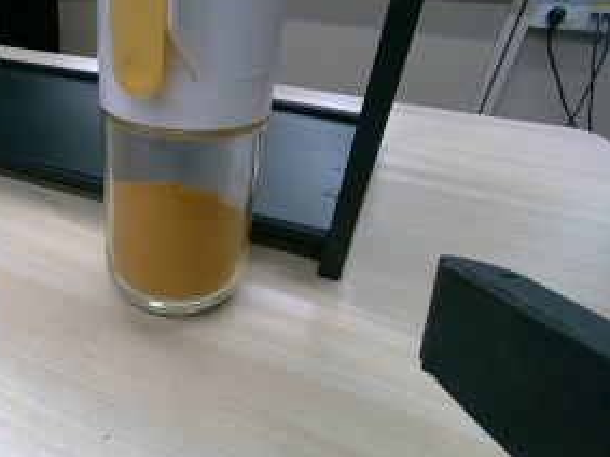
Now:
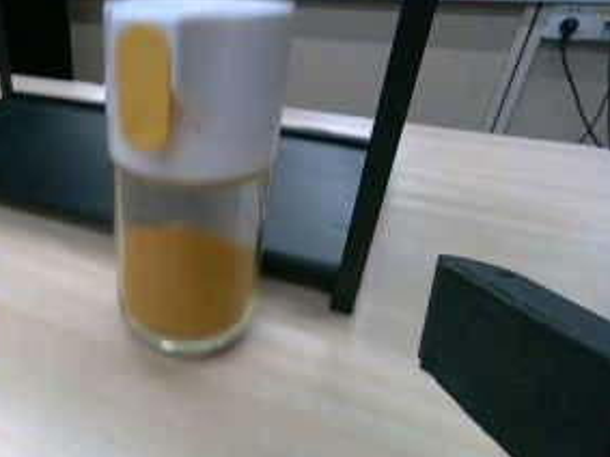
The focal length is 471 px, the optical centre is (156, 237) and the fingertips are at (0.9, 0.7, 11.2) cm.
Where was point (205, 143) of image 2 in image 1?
[200, 91]
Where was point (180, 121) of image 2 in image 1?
[175, 66]
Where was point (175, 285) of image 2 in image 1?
[165, 243]
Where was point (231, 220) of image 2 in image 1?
[223, 175]
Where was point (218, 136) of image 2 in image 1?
[213, 84]
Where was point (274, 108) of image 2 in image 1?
[272, 57]
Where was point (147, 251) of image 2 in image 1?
[137, 204]
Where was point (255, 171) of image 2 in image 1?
[249, 123]
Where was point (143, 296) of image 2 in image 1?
[131, 254]
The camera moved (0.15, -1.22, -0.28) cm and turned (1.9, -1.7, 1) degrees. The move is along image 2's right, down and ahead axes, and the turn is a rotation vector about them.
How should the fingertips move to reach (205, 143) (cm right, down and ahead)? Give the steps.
Match in image 1: (200, 91)
Lens distortion: small
With the camera's turn undone = (200, 91) rotated by (-1.9, 1.7, -1) degrees = (211, 107)
Parallax in y = 107 − 143 = -36 px
Pixels from centre = 107 − 237 = -130 px
Depth = (focal length × move down − pixels from centre × move ahead) / parallax = (471 × (-1.22) − (-130) × (-0.28)) / (-36) = (-574.62 − 36.4) / (-36) = -611.02 / (-36) = 17.0 cm
Right of the camera = (x − centre x) × depth / focal length = (205 − 156) × 17.0 / 471 = 1.8 cm
Down from the camera = (y − centre y) × depth / focal length = (143 − 237) × 17.0 / 471 = -3.4 cm
Offset = (right, down, depth) − fingertips = (1.8, -3.4, 17.0) − (0.9, 0.7, 11.2) = (0.9, -4.1, 5.8) cm
If I closed now, would that point be between the fingertips? no
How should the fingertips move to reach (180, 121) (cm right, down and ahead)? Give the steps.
Match in image 1: (175, 66)
Lens distortion: small
With the camera's turn undone = (175, 66) rotated by (-1.9, 1.7, -1) degrees = (186, 83)
Parallax in y = 83 − 121 = -38 px
Pixels from centre = 83 − 237 = -154 px
Depth = (focal length × move down − pixels from centre × move ahead) / parallax = (471 × (-1.22) − (-154) × (-0.28)) / (-38) = (-574.62 − 43.12) / (-38) = -617.74 / (-38) = 16.3 cm
Right of the camera = (x − centre x) × depth / focal length = (180 − 156) × 16.3 / 471 = 0.8 cm
Down from the camera = (y − centre y) × depth / focal length = (121 − 237) × 16.3 / 471 = -4.0 cm
Offset = (right, down, depth) − fingertips = (0.8, -4.0, 16.3) − (0.9, 0.7, 11.2) = (-0.1, -4.7, 5.1) cm
If I closed now, would that point be between the fingertips? no
